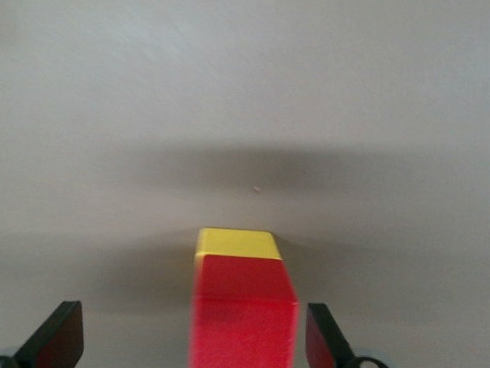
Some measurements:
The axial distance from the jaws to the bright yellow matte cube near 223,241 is 0.087 meters.
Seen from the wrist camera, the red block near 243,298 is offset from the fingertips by 0.022 meters right.
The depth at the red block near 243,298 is 0.181 meters.
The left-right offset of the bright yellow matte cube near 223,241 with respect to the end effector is 0.013 meters right.
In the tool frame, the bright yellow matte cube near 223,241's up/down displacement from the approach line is 0.005 meters up.
